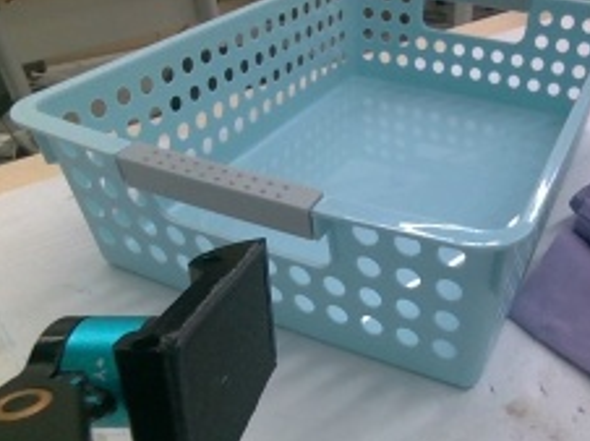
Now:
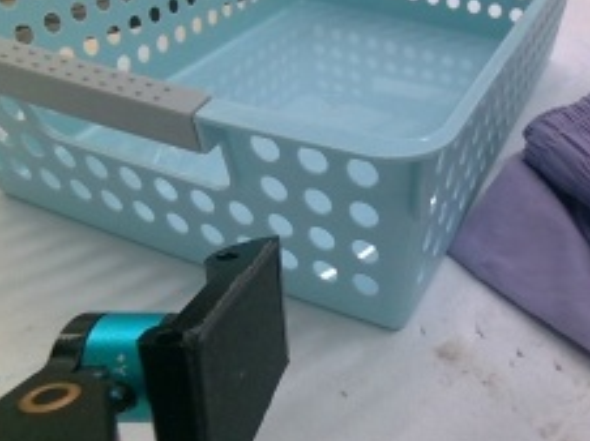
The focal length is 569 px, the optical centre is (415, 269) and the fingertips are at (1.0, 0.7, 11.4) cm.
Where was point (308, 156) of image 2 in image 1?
[404, 243]
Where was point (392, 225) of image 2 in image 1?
[474, 299]
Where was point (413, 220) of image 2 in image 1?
[494, 295]
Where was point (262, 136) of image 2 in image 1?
[364, 226]
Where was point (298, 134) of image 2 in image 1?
[397, 226]
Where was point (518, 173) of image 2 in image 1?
[570, 242]
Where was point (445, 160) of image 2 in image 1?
[519, 243]
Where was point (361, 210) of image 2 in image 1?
[447, 286]
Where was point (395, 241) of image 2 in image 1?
[475, 312]
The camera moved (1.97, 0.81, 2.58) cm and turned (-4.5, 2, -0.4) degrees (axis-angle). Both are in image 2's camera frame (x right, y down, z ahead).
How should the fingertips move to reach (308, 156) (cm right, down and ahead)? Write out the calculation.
Same point in image 1: (404, 243)
Lens distortion: small
Corrected for the turn = (404, 243) rotated by (4.5, -2, 0.4) degrees = (384, 198)
Shift in x = 384 - 308 = 76 px
Pixels from centre = 384 - 415 = -31 px
Depth = (focal length * move right - pixels from centre * move ahead) / shift = (569 * 1.97 - (-31) * 2.58) / 76 = (1120.93 - (-79.98)) / 76 = 1200.91 / 76 = 15.8 cm
Right of the camera = (x - centre x) * depth / focal length = (308 - 415) * 15.8 / 569 = -3.0 cm
Down from the camera = (y - centre y) * depth / focal length = (156 - 269) * 15.8 / 569 = -3.1 cm
From the fingertips = (right, down, depth) - fingertips = (-3.0, -3.1, 15.8) - (1.0, 0.7, 11.4) = (-4.0, -3.8, 4.4) cm
Between the fingers? no
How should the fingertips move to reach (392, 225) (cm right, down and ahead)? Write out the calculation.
Same point in image 1: (474, 299)
Lens distortion: small
Corrected for the turn = (474, 299) rotated by (4.5, -2, 0.4) degrees = (454, 255)
Shift in x = 454 - 392 = 62 px
Pixels from centre = 454 - 415 = 39 px
Depth = (focal length * move right - pixels from centre * move ahead) / shift = (569 * 1.97 - 39 * 2.58) / 62 = (1120.93 - 100.62) / 62 = 1020.31 / 62 = 16.5 cm
Right of the camera = (x - centre x) * depth / focal length = (392 - 415) * 16.5 / 569 = -0.7 cm
Down from the camera = (y - centre y) * depth / focal length = (225 - 269) * 16.5 / 569 = -1.3 cm
From the fingertips = (right, down, depth) - fingertips = (-0.7, -1.3, 16.5) - (1.0, 0.7, 11.4) = (-1.7, -2.0, 5.1) cm
Between the fingers? no
